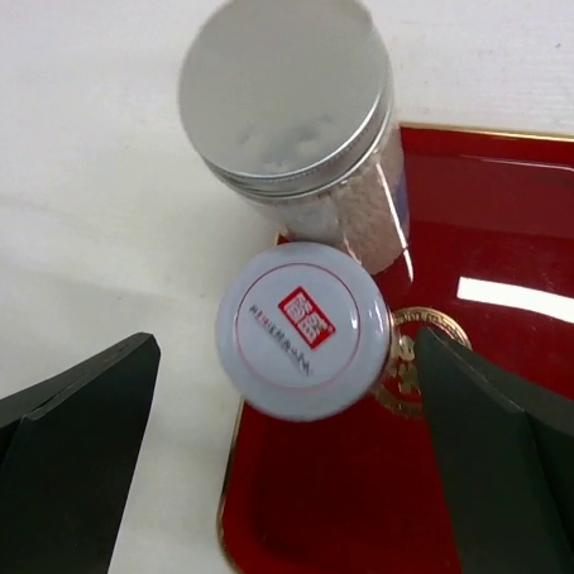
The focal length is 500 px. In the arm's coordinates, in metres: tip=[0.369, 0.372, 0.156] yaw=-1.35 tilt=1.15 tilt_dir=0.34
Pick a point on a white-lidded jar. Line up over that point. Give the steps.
White-lidded jar: pixel (304, 324)
Where the gripper would land: (304, 350)
Error right in the picture ~ 0.000 m
Error up in the picture ~ 0.009 m
Picture right, in the arm's axes = (cos(yaw), sin(yaw)) = (cos(-1.35), sin(-1.35)) = (0.219, -0.976)
Picture up, in the arm's axes = (-sin(yaw), cos(yaw)) = (0.976, 0.219)
Move = error right * picture right + error up * picture up = 0.000 * (0.219, -0.976) + 0.009 * (0.976, 0.219) = (0.009, 0.002) m
Goal = tip + move = (0.369, 0.372) + (0.009, 0.002) = (0.378, 0.374) m
Length of the move = sqrt(0.009**2 + 0.002**2) = 0.009 m
Already lined up (within 0.02 m)? 0.009 < 0.02, so yes
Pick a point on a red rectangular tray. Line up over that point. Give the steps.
Red rectangular tray: pixel (517, 263)
Where the gripper would land: (304, 350)
Error right in the picture ~ 0.087 m
Error up in the picture ~ 0.051 m
Picture right, in the arm's axes = (cos(yaw), sin(yaw)) = (cos(-1.35), sin(-1.35)) = (0.219, -0.976)
Picture up, in the arm's axes = (-sin(yaw), cos(yaw)) = (0.976, 0.219)
Move = error right * picture right + error up * picture up = 0.087 * (0.219, -0.976) + 0.051 * (0.976, 0.219) = (0.069, -0.074) m
Goal = tip + move = (0.369, 0.372) + (0.069, -0.074) = (0.438, 0.298) m
Length of the move = sqrt(0.069**2 + (-0.074)**2) = 0.101 m
Already lined up (within 0.02 m)? 0.101 >= 0.02, so no
